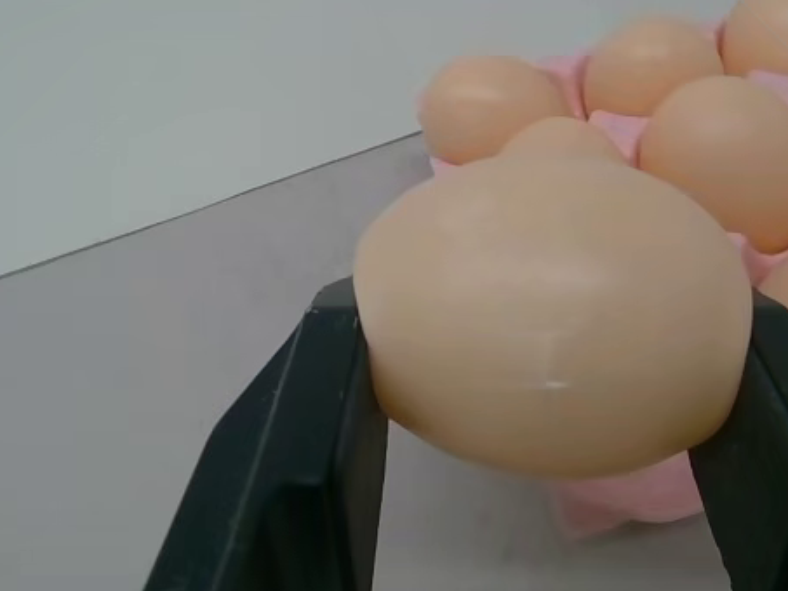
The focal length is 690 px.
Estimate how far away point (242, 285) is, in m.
0.191
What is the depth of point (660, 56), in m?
0.172
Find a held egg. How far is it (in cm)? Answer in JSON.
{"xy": [554, 313], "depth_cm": 6.9}
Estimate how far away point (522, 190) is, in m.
0.079
